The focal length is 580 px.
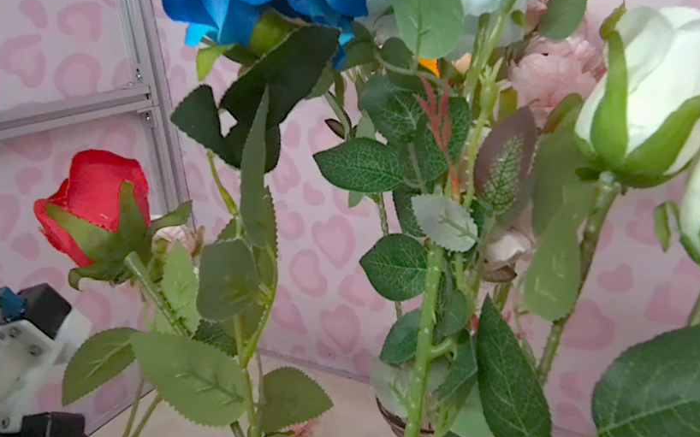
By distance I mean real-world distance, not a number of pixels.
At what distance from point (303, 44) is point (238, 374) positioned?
0.444 feet

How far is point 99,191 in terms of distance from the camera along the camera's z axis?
1.002 ft

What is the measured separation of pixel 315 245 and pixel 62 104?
14.89 inches

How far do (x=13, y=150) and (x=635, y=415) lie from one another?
78.9cm

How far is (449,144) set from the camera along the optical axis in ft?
0.772

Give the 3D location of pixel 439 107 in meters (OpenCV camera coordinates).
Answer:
(0.036, -0.041, 0.229)

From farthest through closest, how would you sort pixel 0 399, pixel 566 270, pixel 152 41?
pixel 152 41
pixel 0 399
pixel 566 270

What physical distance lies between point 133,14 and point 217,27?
0.723 m

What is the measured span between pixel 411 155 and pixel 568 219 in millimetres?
82

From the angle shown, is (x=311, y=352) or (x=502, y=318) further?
(x=311, y=352)

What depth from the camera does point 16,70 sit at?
75.1cm

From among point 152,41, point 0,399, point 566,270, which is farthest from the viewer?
point 152,41

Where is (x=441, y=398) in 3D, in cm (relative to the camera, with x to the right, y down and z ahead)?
(3.8, 6.9, 23.1)

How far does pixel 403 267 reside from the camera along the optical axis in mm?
270

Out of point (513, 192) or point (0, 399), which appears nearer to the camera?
point (513, 192)

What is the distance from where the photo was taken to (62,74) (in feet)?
2.625

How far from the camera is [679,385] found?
17.9 cm

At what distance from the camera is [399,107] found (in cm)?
25.1

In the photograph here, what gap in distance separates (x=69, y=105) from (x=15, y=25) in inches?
4.23

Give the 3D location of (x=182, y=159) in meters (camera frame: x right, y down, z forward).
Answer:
(-0.265, -0.087, 0.931)

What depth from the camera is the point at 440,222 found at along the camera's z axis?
22.9 centimetres

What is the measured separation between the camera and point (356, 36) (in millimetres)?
239
